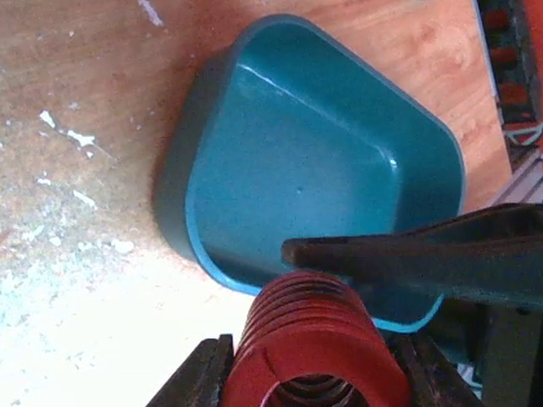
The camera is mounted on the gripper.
> Is the spot at (42, 66) nearer than 6 inches to the camera or not? Return a boolean.
False
> For this image, is the camera closer to the spot at (380, 141) or not, when compared with the spot at (166, 295)? Return a boolean.
False
> The spot at (533, 371) and the spot at (392, 160): how much farther off is the second one (inches)? No need to be exact. Spell it out.
Thirteen inches
> Report the depth value at the spot at (413, 166). (in inches) No need to be exact. Spell it out.
Seventeen inches
> From this vantage point, how far off is the spot at (8, 259) (inches)? No need to be exact. Spell it out.
Eleven inches
> distance the spot at (8, 259) and the spot at (42, 66)
(in inches) No need to be exact. Spell it out.
Four inches
